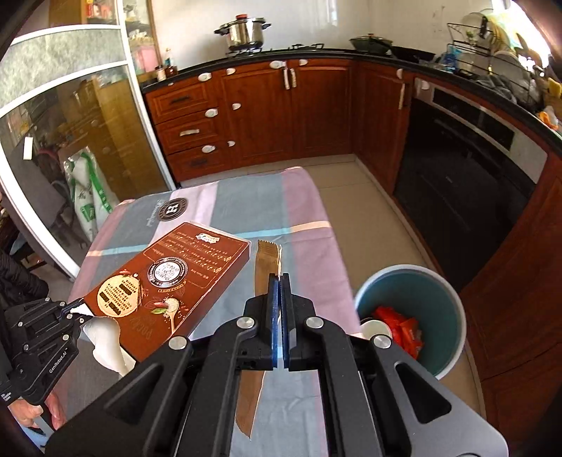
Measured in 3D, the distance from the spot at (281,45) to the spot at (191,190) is 121 centimetres.
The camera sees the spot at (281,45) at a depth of 103 centimetres.
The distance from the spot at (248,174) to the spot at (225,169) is 16 centimetres.
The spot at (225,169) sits 134 centimetres from the camera.
